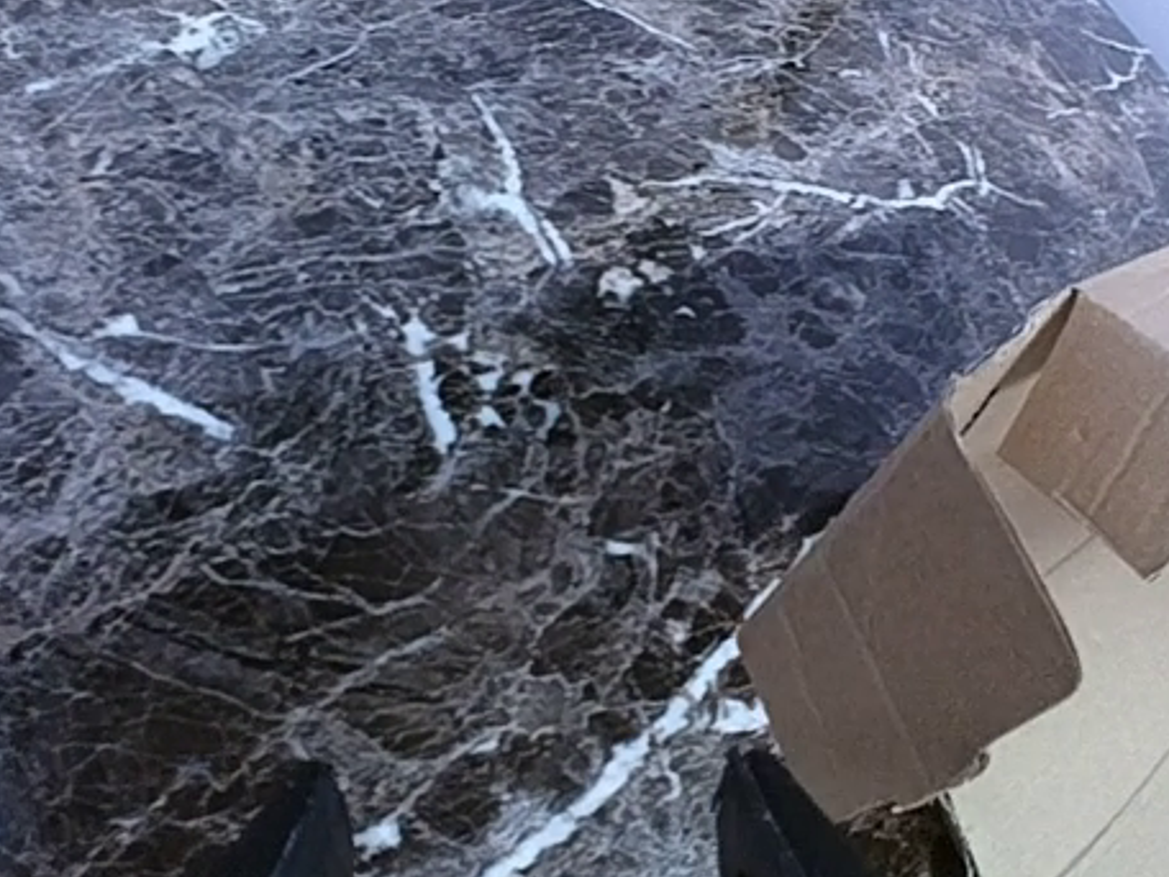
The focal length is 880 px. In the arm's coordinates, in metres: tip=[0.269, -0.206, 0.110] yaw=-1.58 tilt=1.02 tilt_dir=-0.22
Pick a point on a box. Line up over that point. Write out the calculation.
Box: at (1013, 629)
Where the gripper would land: (389, 812)
Error right in the image ≈ 0.080 m
Error up in the image ≈ 0.019 m
Image right, in the arm's axes = (cos(yaw), sin(yaw)) = (cos(-1.58), sin(-1.58)) = (-0.009, -1.000)
Image up, in the arm's axes = (-sin(yaw), cos(yaw)) = (1.000, -0.009)
Move = error right × image right + error up × image up = 0.080 × (-0.009, -1.000) + 0.019 × (1.000, -0.009) = (0.018, -0.080) m
Goal = tip + move = (0.269, -0.206) + (0.018, -0.080) = (0.287, -0.286) m
Distance to move = √(0.018² + (-0.080)²) = 0.082 m
Lined up already (within 0.02 m)? 0.082 ≥ 0.02, so no
